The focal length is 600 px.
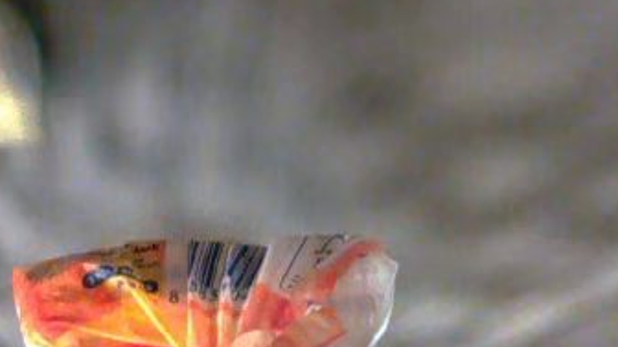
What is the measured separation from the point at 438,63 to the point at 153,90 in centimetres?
6.9

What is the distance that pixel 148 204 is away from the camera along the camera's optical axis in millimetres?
160

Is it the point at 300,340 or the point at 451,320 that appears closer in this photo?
the point at 300,340

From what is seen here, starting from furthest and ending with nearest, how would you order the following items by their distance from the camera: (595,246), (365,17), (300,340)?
(595,246), (365,17), (300,340)

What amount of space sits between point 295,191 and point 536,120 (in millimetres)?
62

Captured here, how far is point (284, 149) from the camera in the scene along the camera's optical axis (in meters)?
0.152

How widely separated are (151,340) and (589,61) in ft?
0.373

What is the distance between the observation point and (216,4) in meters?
0.135

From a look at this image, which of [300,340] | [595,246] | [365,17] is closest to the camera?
[300,340]

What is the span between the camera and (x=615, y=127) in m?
0.147

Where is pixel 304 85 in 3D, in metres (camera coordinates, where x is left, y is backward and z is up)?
(0.001, -0.144, 0.021)

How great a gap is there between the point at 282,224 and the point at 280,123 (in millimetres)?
30

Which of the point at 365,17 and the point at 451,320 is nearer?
the point at 365,17

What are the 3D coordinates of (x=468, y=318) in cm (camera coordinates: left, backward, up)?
(-4.5, -17.1, -4.1)

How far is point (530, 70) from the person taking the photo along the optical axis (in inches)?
5.55

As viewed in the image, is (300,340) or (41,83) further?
(41,83)

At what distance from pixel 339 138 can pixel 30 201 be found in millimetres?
86

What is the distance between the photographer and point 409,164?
0.153 m

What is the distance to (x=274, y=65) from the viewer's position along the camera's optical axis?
14.2 centimetres

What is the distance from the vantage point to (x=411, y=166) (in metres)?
0.154

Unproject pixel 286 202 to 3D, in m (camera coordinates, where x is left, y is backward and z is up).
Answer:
(0.006, -0.159, -0.008)

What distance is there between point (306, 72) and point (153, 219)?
59mm

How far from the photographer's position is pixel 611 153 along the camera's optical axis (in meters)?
0.149
